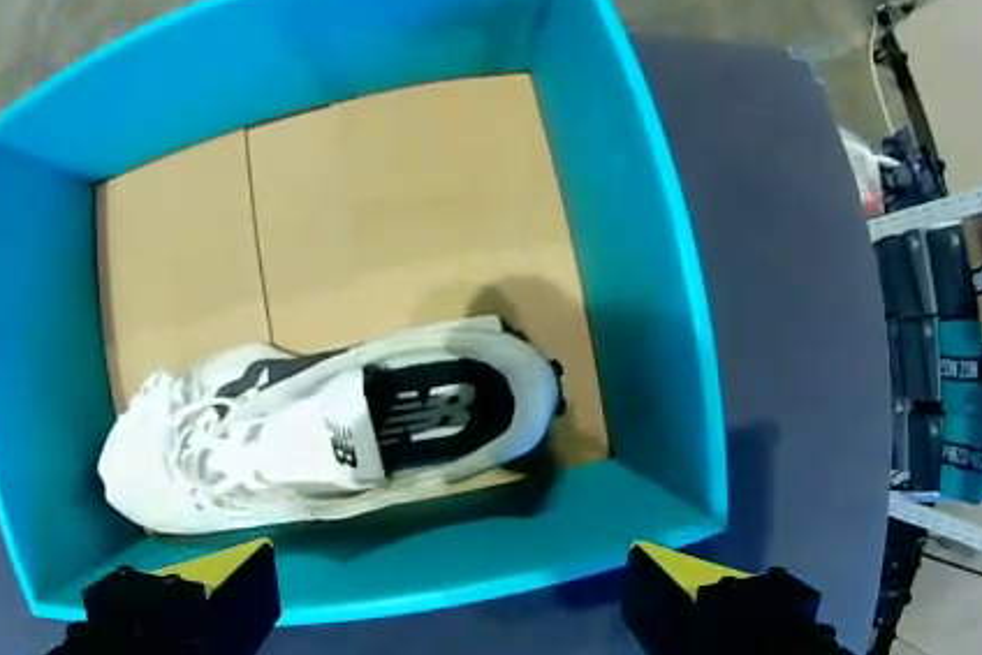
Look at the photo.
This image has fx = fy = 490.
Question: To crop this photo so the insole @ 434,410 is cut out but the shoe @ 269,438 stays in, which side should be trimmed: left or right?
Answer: Right

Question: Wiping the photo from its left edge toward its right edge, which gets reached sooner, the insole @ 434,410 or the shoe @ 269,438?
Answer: The shoe

